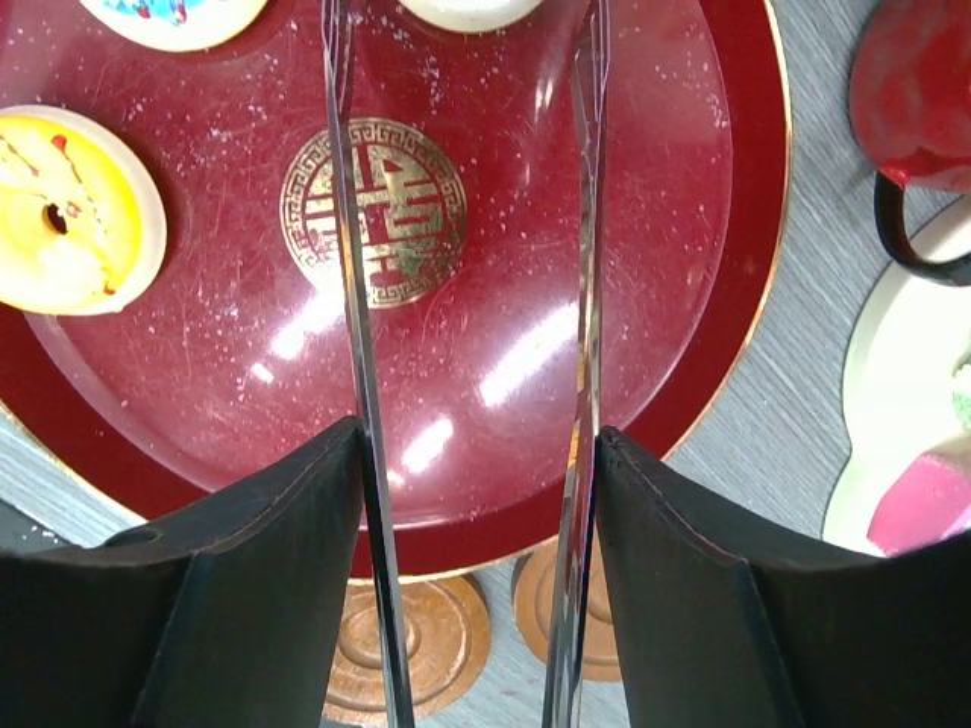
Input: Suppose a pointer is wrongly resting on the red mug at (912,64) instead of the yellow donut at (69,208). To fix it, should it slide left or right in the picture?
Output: Left
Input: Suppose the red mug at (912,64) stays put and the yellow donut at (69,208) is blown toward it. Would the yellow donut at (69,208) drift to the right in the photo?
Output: Yes
